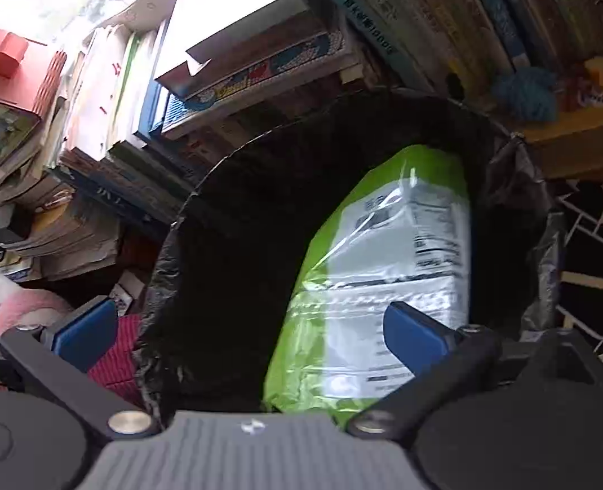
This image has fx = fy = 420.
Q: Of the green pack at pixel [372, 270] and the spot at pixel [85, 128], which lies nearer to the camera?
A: The green pack at pixel [372, 270]
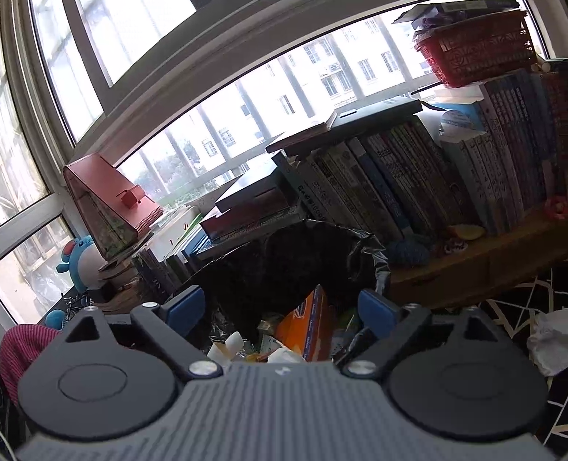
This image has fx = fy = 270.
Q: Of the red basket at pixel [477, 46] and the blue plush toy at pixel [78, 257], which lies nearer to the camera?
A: The red basket
